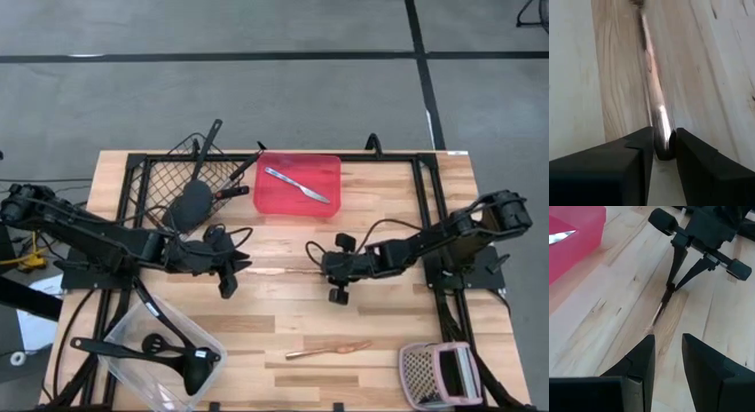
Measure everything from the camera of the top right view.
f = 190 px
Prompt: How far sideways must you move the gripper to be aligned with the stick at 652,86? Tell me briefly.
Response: Close to 0.7 cm left.

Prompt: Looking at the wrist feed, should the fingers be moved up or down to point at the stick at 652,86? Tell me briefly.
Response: Nudge it up.

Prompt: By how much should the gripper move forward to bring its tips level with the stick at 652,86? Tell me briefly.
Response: Close to 0.5 cm.

